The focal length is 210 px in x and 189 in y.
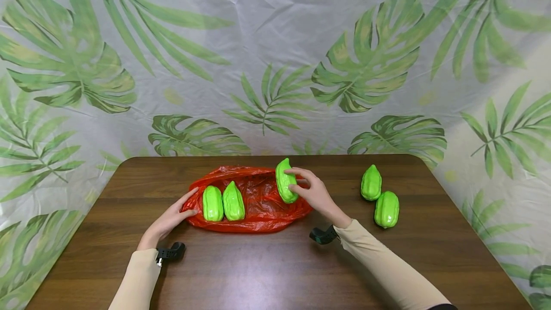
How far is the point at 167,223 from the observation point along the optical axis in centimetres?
45.0

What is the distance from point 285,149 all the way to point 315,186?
10.81 inches

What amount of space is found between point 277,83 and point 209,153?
1.144ft

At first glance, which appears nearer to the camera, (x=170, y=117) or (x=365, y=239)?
(x=365, y=239)

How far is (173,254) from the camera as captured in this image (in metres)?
0.44

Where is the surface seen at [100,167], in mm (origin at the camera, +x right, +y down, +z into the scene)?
(-487, 36, 595)

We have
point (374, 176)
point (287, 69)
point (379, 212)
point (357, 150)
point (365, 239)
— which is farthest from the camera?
point (357, 150)

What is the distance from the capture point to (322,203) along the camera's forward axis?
412mm

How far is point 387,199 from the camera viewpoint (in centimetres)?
53.5

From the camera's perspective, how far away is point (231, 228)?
19.50 inches

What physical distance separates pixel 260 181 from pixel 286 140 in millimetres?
159

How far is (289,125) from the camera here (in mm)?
587

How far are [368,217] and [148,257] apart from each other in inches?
20.29

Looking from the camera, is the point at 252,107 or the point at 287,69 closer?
the point at 287,69

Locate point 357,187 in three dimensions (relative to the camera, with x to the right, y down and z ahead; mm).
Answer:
(250, 100, 606)

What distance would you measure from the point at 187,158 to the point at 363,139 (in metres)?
0.57

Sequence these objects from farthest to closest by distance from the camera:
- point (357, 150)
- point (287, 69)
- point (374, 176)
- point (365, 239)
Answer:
point (357, 150) → point (374, 176) → point (287, 69) → point (365, 239)

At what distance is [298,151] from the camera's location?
690mm

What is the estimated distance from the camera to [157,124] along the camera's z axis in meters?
0.58

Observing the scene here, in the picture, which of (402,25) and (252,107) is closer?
(402,25)

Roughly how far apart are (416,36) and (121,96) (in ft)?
2.15

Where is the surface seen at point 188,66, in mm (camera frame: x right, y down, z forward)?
(-176, -211, 441)

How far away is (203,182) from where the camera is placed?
562 mm
